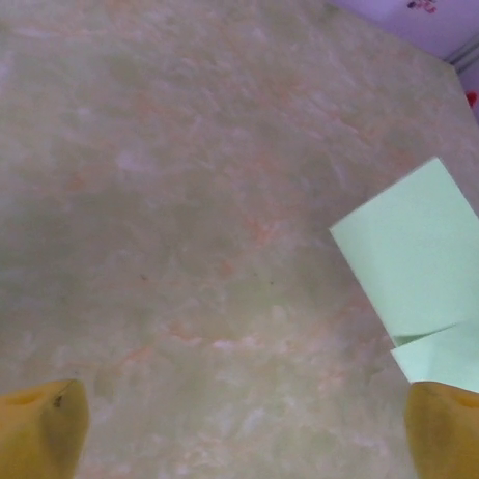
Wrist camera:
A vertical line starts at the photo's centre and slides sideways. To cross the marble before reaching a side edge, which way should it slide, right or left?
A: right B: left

B

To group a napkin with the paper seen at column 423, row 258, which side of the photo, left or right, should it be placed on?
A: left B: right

B

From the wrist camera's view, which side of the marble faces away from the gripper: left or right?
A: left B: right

A

